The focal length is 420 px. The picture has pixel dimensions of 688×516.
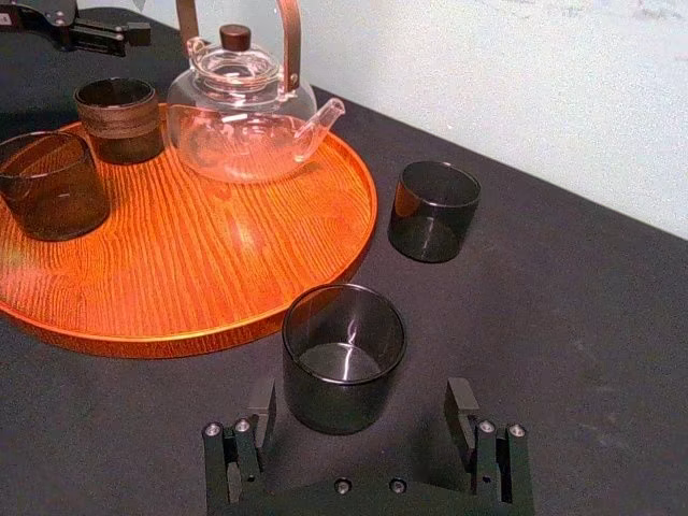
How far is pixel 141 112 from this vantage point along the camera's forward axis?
0.38 m

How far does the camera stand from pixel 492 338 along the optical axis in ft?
0.98

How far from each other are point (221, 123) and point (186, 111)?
37 mm

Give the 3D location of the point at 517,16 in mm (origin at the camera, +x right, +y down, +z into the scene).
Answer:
(166, -241, 406)

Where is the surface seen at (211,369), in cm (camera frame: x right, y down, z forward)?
(-8.4, 6.5, 26.3)

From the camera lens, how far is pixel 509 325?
1.010 feet

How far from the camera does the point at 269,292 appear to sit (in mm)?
306

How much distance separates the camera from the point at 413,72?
50.6 cm

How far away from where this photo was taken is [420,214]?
31.8 cm

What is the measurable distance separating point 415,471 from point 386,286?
0.14 m

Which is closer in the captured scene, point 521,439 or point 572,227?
point 521,439

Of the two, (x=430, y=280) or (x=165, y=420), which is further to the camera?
(x=430, y=280)

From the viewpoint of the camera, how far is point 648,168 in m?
0.40

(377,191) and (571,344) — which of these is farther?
(377,191)

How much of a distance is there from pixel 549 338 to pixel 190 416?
0.803 feet

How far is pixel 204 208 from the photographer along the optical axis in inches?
14.63

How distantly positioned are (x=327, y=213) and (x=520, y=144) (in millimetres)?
245
